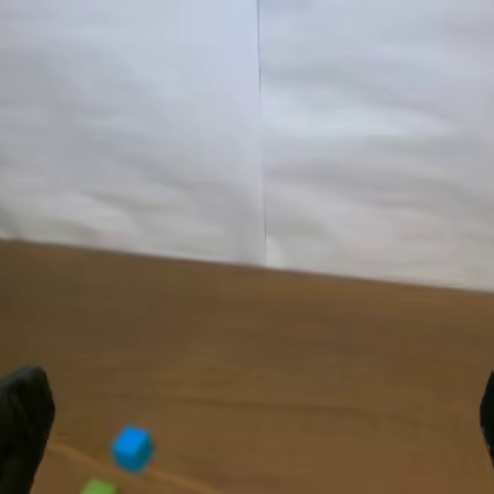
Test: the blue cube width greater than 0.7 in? yes
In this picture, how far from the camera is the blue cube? ~16.6 in
